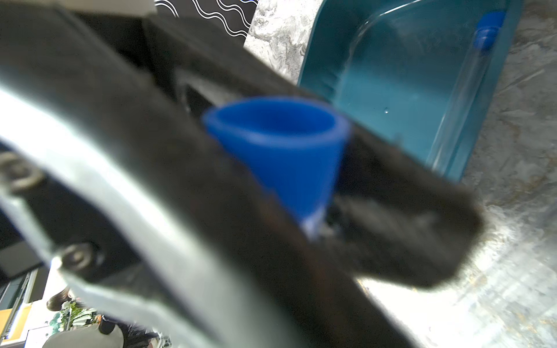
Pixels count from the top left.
Operator: How far is the blue cap @ x=488, y=27 in front of your fingers, counting only the direction they point?
Robot: 12.8 cm
Operator: to point at the blue cap @ x=488, y=27 how must the gripper move in left right and up down
Robot: right: 17.6 cm, up: 11.4 cm
